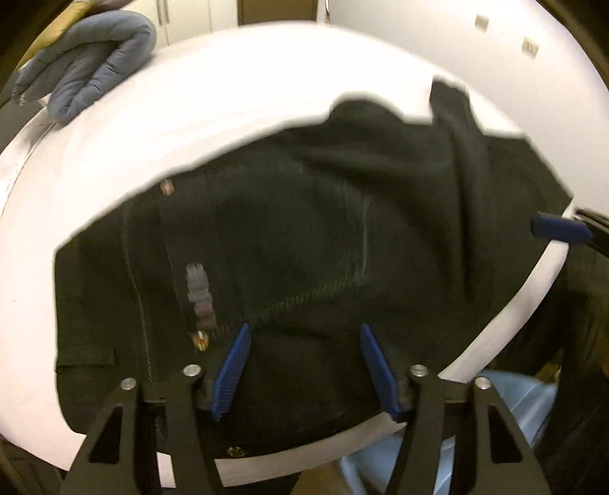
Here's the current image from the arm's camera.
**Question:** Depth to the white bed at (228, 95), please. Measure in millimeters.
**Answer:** It's 254 mm away.

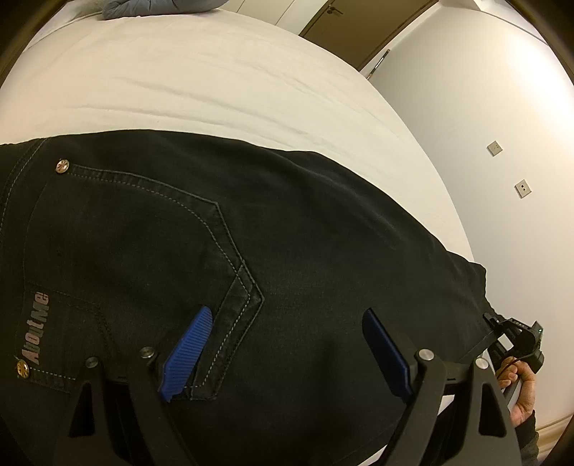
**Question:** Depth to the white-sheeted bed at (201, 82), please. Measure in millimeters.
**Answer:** It's 196 mm away.

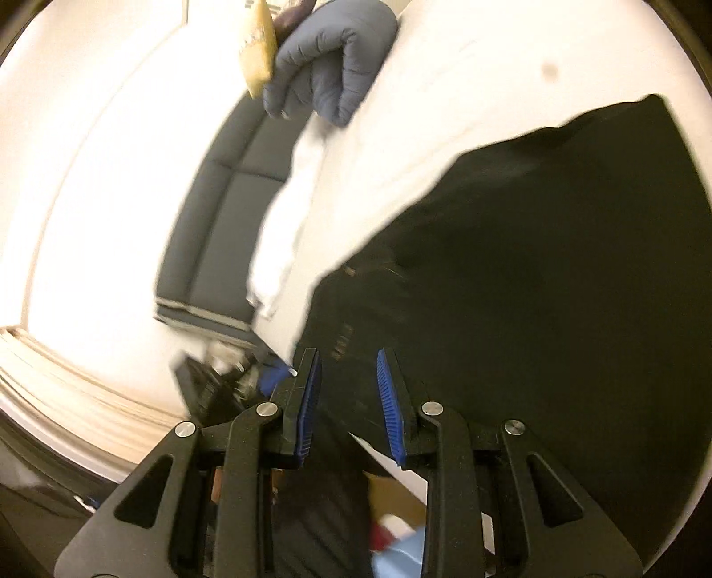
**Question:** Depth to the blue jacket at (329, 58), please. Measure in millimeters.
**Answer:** It's 720 mm away.

